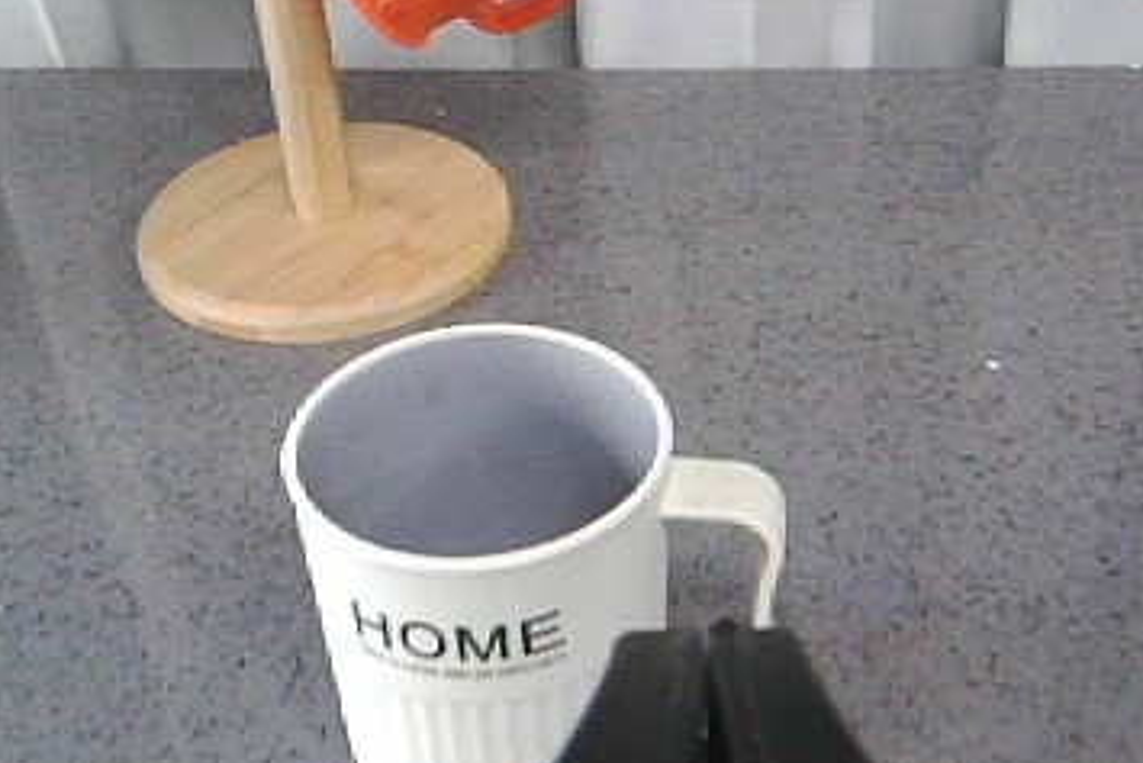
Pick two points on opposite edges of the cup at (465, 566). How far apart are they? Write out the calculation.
Real size ≈ 9.2 cm
Opposite edges: (336, 670), (665, 406)
Size in the image = √((665 − 336)² + (670 − 406)²) = 422 px
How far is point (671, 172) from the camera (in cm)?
62.0
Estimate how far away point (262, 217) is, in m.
0.57
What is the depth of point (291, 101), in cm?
54.2
